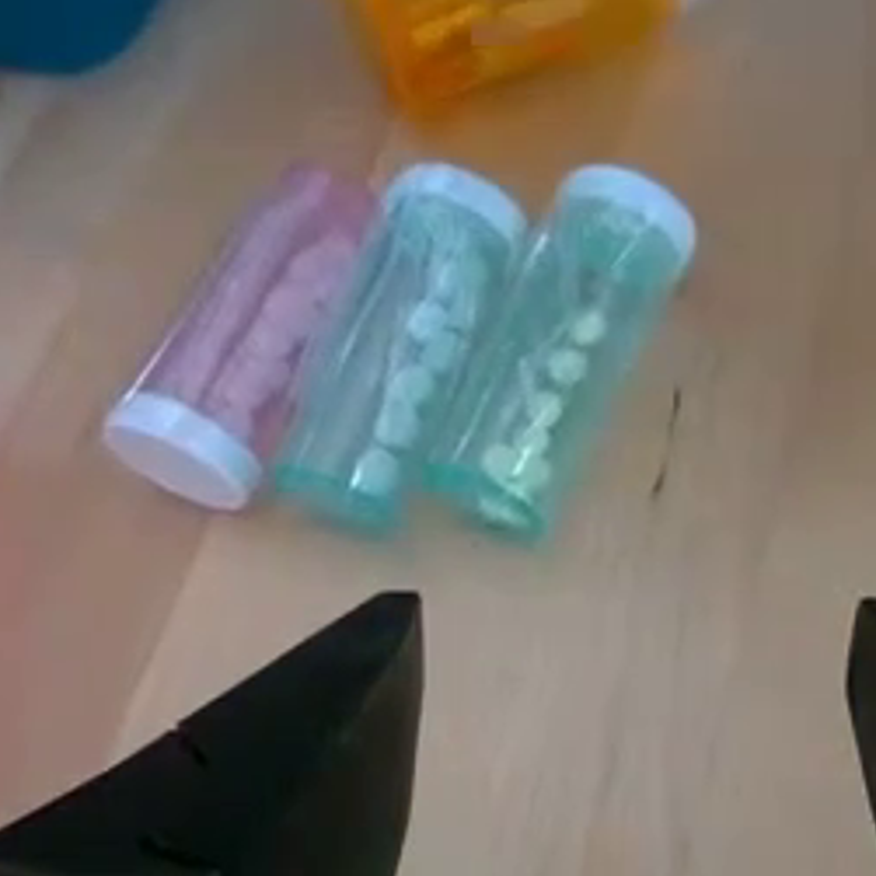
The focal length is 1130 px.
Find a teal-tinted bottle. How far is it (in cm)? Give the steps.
Pixel: (615, 239)
Opposite edges: (474, 519), (645, 179)
Size in pixels = √((645 - 474)² + (519 - 179)²) = 381 px
Physical size ≈ 6.6 cm
Distance = focal length × physical size / size in pixels = 1130 × 6.6 / 381 = 19.6 cm
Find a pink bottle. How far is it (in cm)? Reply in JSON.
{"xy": [197, 420], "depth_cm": 18.6}
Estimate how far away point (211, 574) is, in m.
0.200
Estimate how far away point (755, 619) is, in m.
0.187
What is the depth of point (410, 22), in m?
0.217
